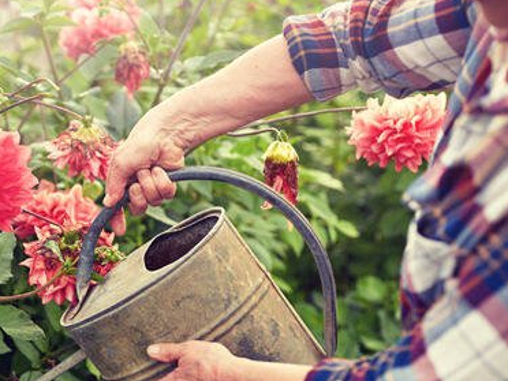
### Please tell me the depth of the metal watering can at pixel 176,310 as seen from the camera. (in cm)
Roughly 132.7 cm from the viewpoint.

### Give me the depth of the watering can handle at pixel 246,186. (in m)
I'd say 1.370 m.

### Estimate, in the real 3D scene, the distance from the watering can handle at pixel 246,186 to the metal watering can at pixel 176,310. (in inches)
Best guess: 5.7 in.

